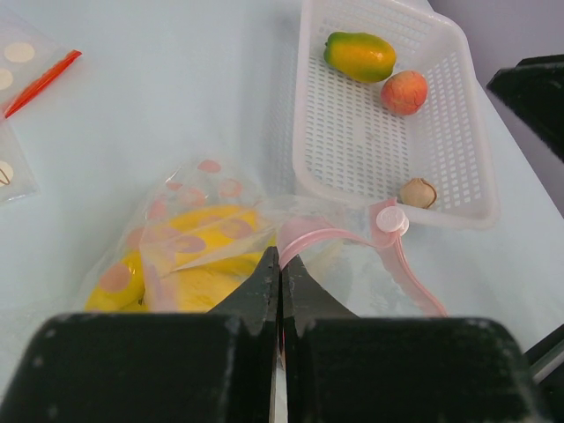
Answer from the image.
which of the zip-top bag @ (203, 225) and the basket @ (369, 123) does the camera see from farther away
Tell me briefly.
The basket is farther.
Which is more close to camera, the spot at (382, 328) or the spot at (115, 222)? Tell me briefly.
Should be the spot at (382, 328).
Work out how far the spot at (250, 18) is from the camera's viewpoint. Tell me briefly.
Looks like 53.2 cm.
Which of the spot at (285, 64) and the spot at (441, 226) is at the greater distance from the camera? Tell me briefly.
My answer is the spot at (285, 64).
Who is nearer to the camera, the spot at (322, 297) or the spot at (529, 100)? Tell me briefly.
That's the spot at (322, 297).
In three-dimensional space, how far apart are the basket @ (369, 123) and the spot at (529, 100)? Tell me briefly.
~35.8 cm
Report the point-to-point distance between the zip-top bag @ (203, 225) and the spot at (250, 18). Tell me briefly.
They're about 36.8 cm apart.
